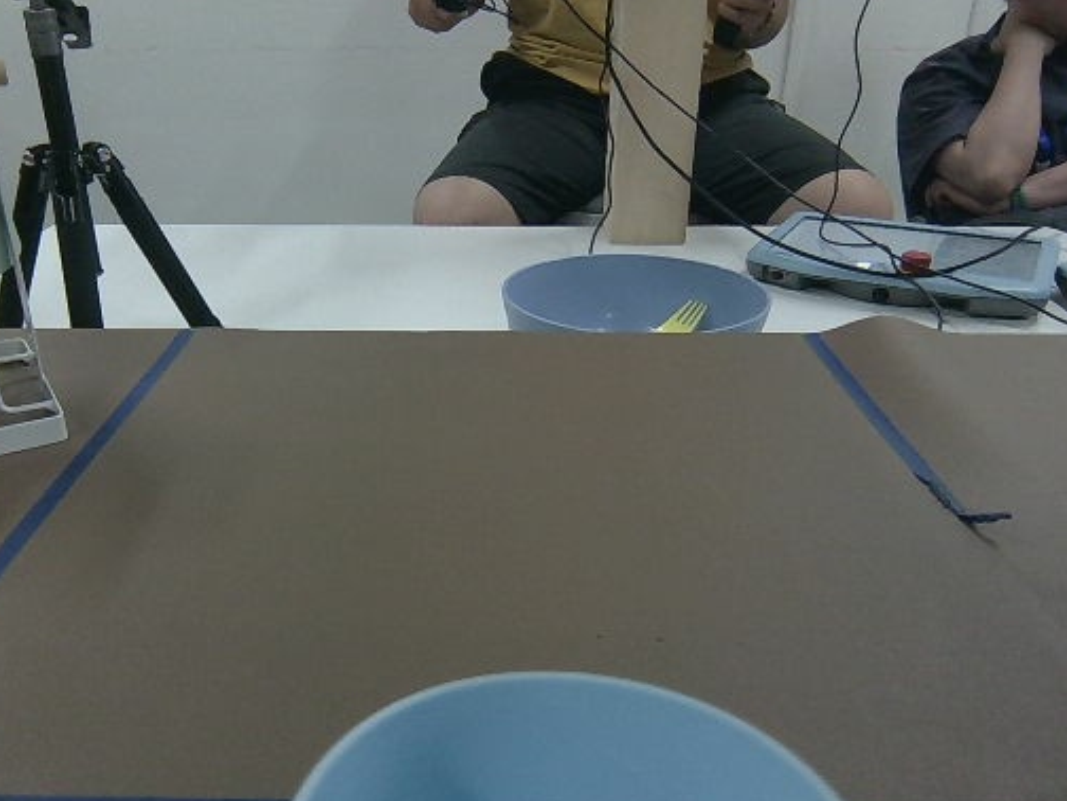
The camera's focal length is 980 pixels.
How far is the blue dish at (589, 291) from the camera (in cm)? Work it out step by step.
Real span: about 19.7 cm
Opposite edges: (502, 293), (767, 293)
Span in the image = 767 - 502 = 265 px
Distance from the camera = focal length * real span / span in the image = 980 * 19.7 / 265 = 72.9 cm
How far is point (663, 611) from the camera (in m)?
0.370
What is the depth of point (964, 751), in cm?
30.5
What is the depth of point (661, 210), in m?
1.182
